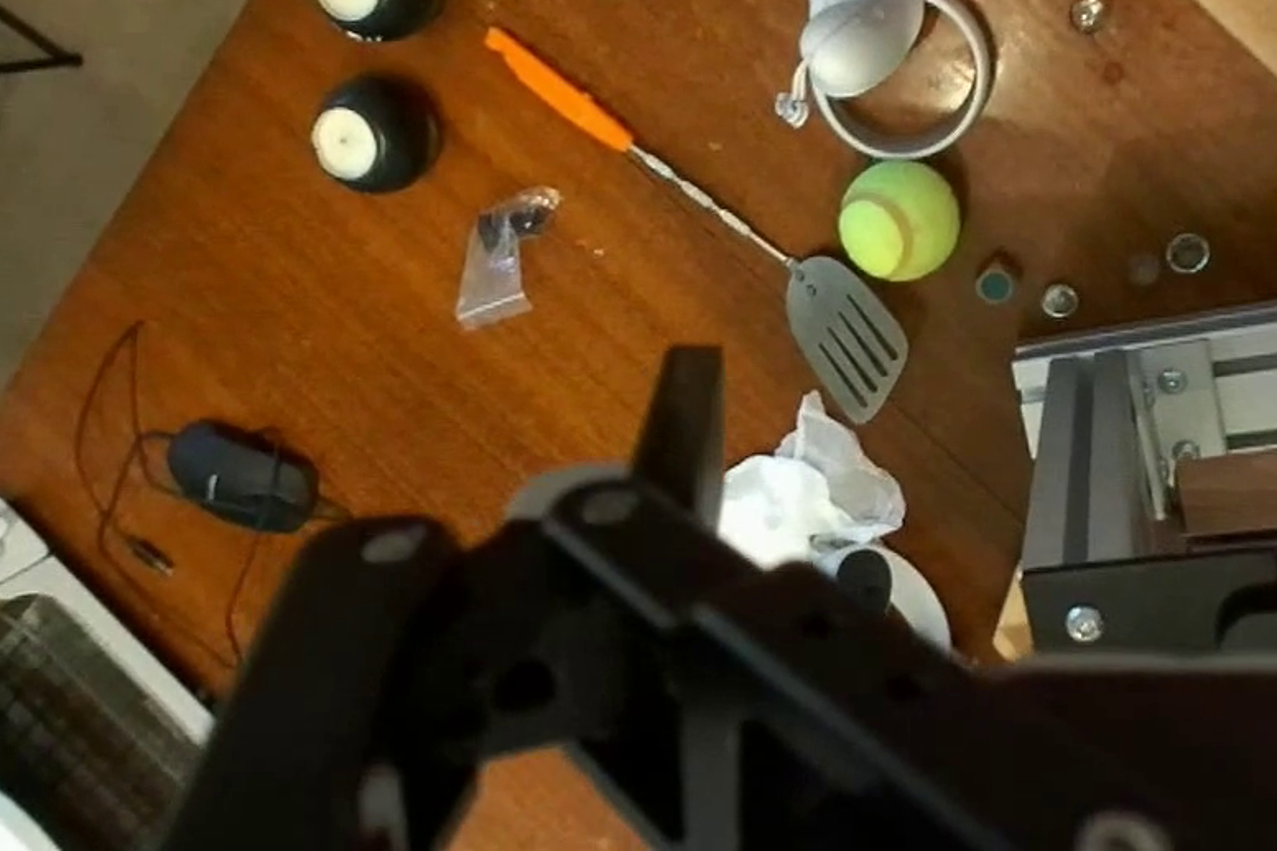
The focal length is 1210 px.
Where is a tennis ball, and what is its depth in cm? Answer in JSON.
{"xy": [896, 203], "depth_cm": 60.6}
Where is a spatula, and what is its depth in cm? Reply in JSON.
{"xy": [845, 330], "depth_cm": 67.0}
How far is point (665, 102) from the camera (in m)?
0.679
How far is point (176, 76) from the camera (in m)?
1.624
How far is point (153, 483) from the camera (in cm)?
83.8
